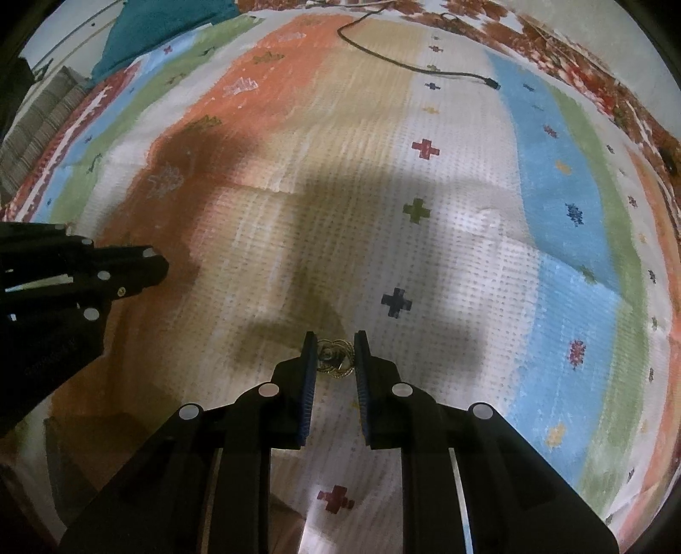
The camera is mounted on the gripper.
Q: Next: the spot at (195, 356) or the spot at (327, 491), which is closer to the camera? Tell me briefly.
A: The spot at (327, 491) sits closer.
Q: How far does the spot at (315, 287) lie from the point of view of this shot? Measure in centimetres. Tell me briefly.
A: Roughly 13.9 cm from the viewpoint.
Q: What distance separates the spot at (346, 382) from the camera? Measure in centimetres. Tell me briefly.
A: Somewhere near 12.3 cm.
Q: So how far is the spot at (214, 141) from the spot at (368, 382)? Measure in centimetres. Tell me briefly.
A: Close to 20.2 cm.
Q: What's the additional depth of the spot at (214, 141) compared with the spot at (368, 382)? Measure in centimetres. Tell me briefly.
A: About 8.7 cm.
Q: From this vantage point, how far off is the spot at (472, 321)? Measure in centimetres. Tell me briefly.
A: Approximately 12.8 cm.
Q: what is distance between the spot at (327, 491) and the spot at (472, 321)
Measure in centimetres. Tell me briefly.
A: Around 12.0 cm, point to point.
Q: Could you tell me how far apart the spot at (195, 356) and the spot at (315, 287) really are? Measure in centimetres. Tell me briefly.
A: The distance is about 7.9 cm.
